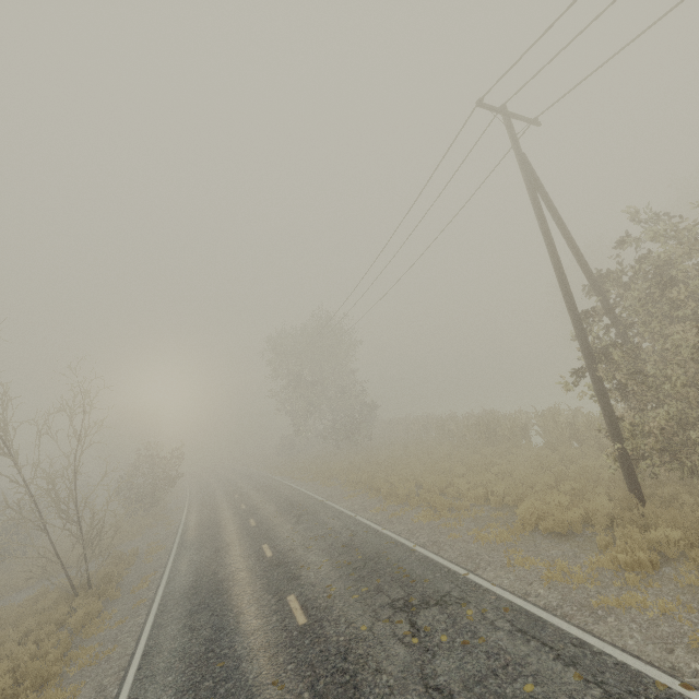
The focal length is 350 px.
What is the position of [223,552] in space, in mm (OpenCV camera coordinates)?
(-5070, 8143, 14047)

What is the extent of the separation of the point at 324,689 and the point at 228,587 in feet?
20.2

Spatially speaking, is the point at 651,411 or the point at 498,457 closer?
the point at 651,411

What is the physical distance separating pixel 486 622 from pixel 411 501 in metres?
7.81

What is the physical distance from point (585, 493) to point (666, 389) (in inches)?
158

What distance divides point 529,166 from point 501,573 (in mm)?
11267

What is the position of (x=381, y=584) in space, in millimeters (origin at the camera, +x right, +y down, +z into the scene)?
(773, 5645, 8383)

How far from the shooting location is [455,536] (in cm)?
1028

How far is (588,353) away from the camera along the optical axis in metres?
9.54

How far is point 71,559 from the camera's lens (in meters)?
20.6

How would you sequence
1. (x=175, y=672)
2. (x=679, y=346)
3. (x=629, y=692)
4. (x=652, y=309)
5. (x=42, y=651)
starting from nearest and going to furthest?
(x=629, y=692) < (x=175, y=672) < (x=679, y=346) < (x=652, y=309) < (x=42, y=651)

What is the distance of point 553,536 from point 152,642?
10481 millimetres

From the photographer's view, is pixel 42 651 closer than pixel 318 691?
No

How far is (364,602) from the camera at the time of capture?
25.6 feet

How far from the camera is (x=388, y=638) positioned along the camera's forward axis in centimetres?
645

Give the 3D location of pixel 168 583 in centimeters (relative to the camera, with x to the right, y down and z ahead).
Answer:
(-648, 840, 1253)

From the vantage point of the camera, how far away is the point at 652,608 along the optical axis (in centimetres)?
582

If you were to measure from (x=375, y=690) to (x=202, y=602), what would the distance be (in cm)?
699

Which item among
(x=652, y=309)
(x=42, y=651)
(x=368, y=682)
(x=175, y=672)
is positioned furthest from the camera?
(x=42, y=651)

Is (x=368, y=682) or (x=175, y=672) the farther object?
(x=175, y=672)
